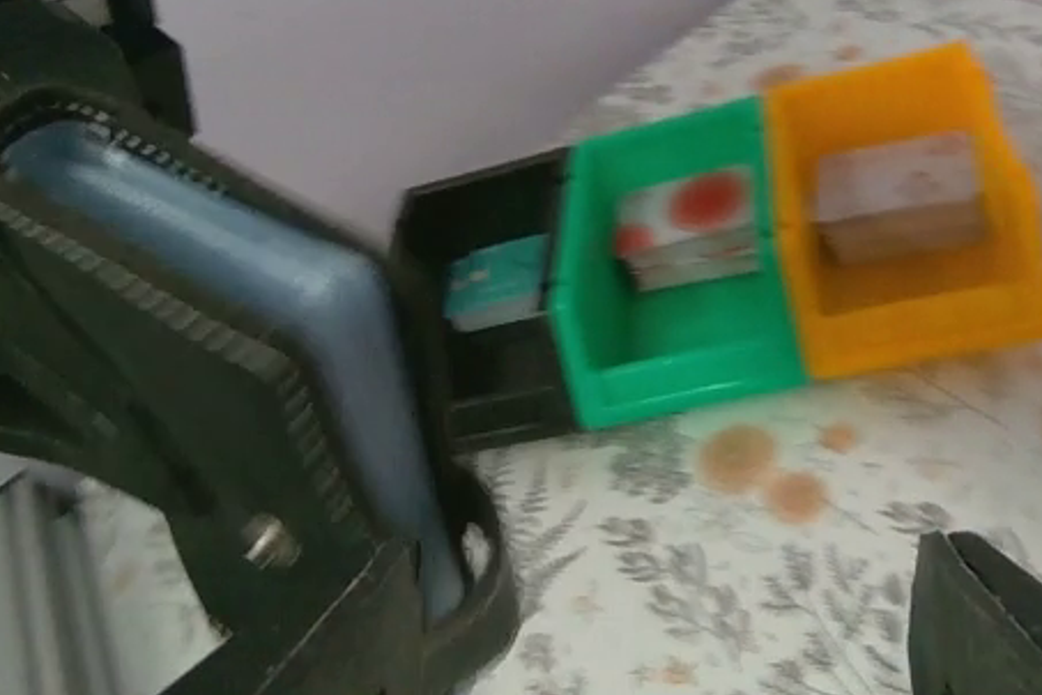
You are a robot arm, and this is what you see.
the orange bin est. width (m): 0.123
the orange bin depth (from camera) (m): 0.477
